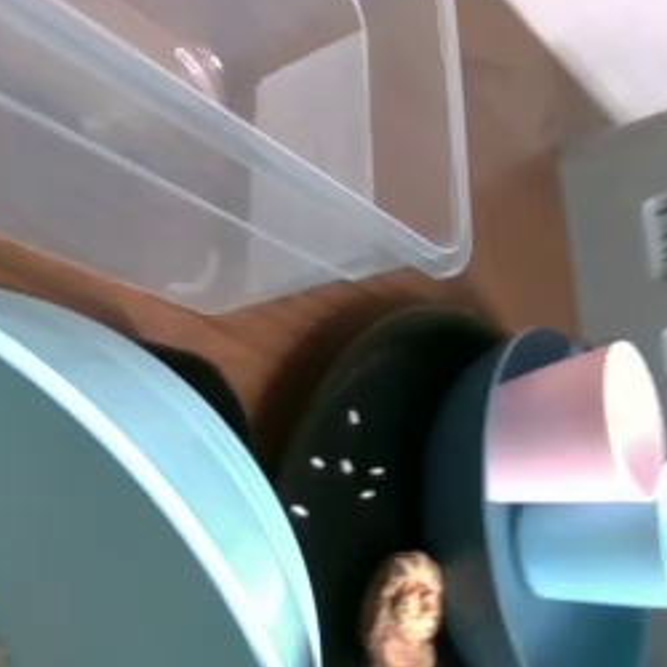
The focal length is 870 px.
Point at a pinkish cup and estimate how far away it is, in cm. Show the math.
Pixel: (580, 420)
Edge pixels: (573, 360), (577, 501)
Size in the image = √((577 - 573)² + (501 - 360)²) = 141 px
Real size ≈ 6.6 cm
Distance = focal length · real size / size in the image = 870 · 6.6 / 141 = 40.7 cm
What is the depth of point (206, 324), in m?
0.321
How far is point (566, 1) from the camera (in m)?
0.633
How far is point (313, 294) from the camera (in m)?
0.377
